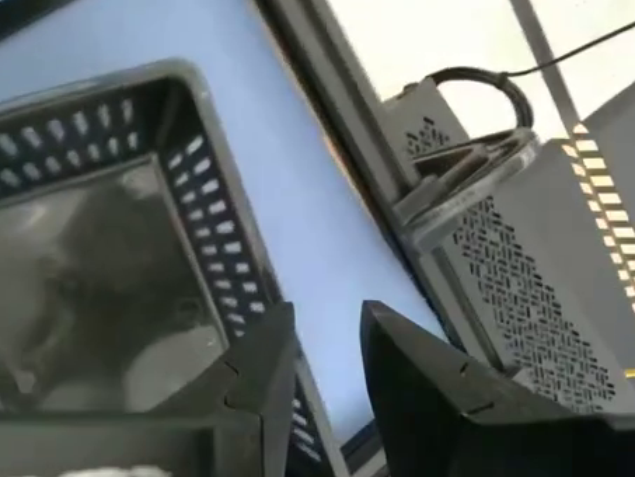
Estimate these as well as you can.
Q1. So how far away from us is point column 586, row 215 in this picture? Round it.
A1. Point column 586, row 215 sits about 139 cm away.

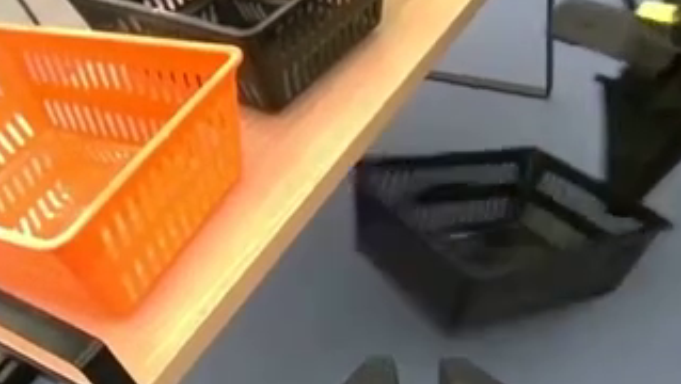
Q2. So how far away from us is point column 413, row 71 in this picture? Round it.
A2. Point column 413, row 71 sits about 35 cm away.

